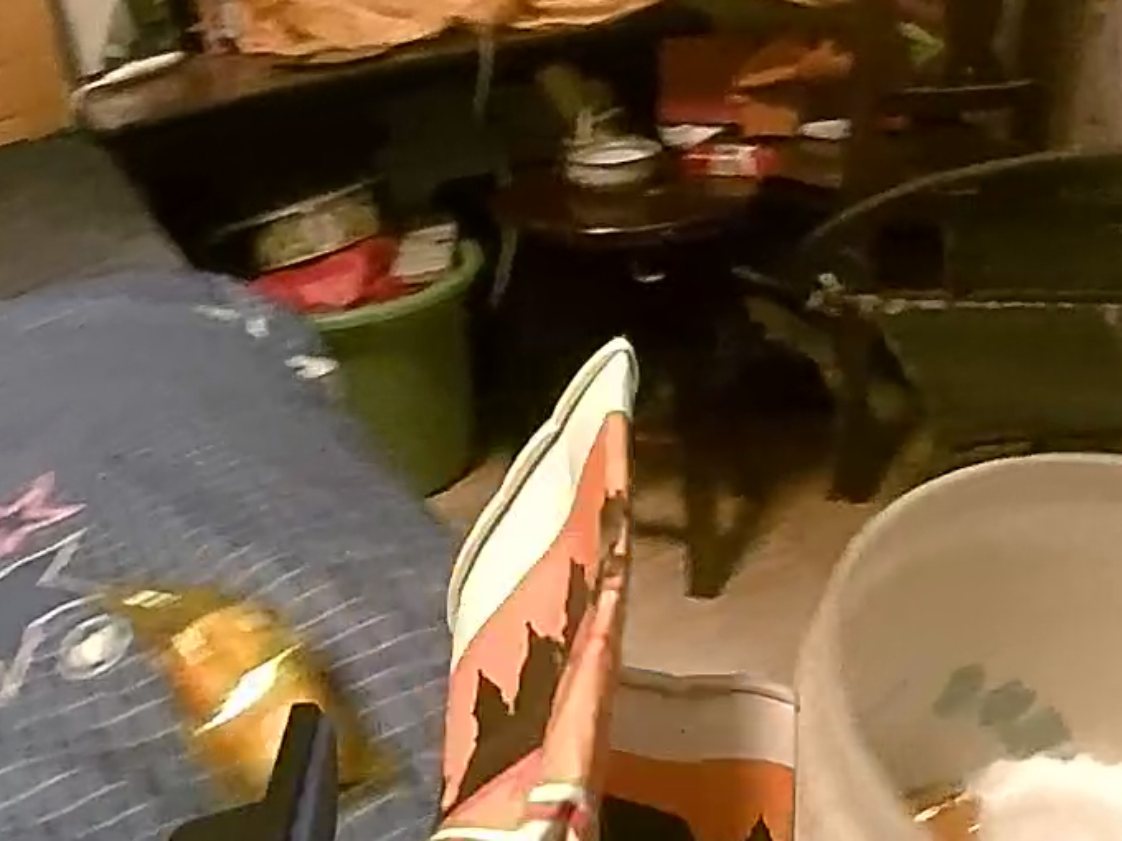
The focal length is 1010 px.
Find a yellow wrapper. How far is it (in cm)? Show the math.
Pixel: (245, 673)
Endpoints: (182, 720), (309, 645)
Size in pixels = sqrt((309 - 182)^2 + (720 - 645)^2) = 147 px
Physical size: about 4.7 cm
Depth = focal length * physical size / size in pixels = 1010 * 4.7 / 147 = 32.3 cm
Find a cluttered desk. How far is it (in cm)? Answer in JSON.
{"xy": [509, 48], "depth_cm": 126.0}
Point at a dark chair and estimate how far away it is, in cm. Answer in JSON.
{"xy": [1035, 294], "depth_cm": 73.4}
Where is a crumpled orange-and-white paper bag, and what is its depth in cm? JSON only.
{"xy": [530, 723], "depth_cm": 9.3}
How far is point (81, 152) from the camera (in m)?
1.455
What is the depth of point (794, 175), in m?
1.088
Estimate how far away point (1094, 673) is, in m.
0.380
